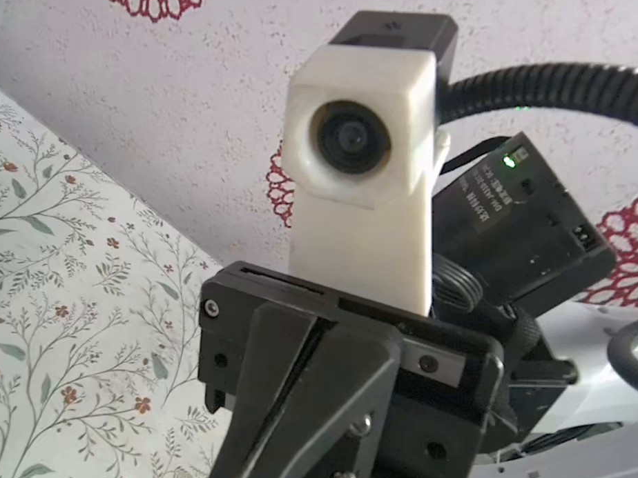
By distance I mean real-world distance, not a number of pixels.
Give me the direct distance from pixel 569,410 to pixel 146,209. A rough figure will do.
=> 54 cm.
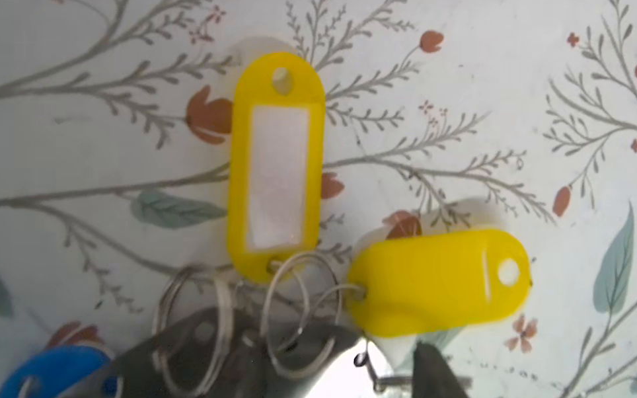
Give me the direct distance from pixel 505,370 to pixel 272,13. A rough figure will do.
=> 11 cm.
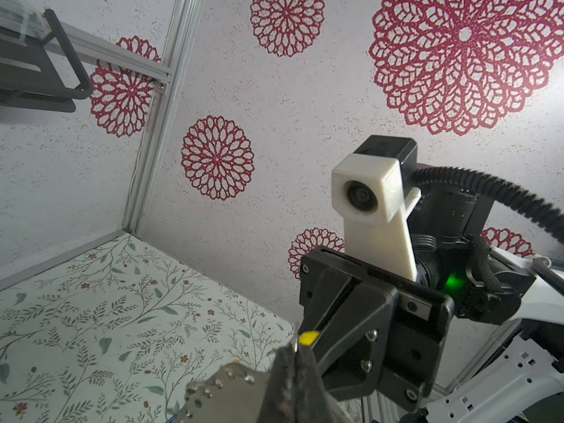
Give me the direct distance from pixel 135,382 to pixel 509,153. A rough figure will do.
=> 84 cm.
